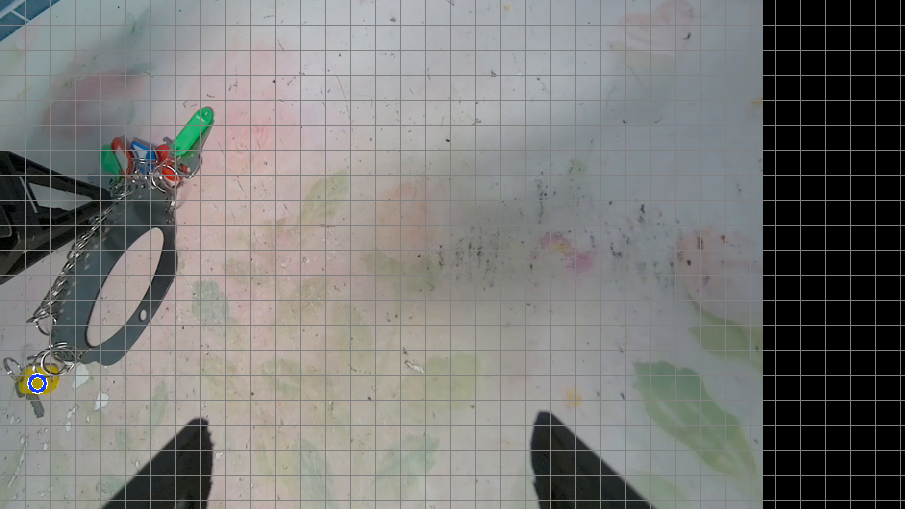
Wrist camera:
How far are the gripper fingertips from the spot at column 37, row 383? 386 millimetres
